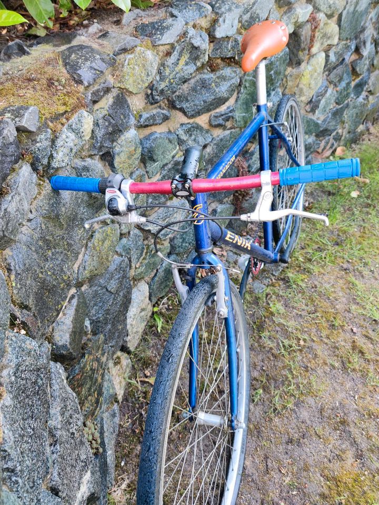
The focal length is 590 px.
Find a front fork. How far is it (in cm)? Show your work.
Location: (225, 303)
Opposite edges: (201, 195), (232, 429)
Size in pixels = sqrt((232 - 201)**2 + (429 - 195)**2) = 236 px
True size ~ 51.5 cm
Distance = focal length * true size / size in pixels = 590 * 51.5 / 236 = 128.8 cm
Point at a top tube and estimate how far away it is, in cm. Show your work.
Location: (236, 147)
Opposite edges: (211, 178), (263, 113)
Size in pixels = sqrt((263 - 211)**2 + (178 - 113)**2) = 83 px
True size ~ 20.2 cm
Distance = focal length * true size / size in pixels = 590 * 20.2 / 83 = 143.6 cm
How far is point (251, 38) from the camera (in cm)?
149.4
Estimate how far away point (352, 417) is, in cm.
153.4
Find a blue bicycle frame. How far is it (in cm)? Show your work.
Location: (235, 242)
Opposite edges: (192, 408), (263, 103)
Size in pixels = sqrt((263 - 192)**2 + (408 - 103)**2) = 313 px
True size ~ 71.6 cm
Distance = focal length * true size / size in pixels = 590 * 71.6 / 313 = 135.0 cm
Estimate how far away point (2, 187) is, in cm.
107.8
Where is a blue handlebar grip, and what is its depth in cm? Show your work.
Location: (320, 171)
Opposite edges: (280, 178), (360, 166)
Size in pixels = sqrt((360 - 280)**2 + (178 - 166)**2) = 81 px
True size ~ 14.2 cm
Distance = focal length * true size / size in pixels = 590 * 14.2 / 81 = 103.4 cm
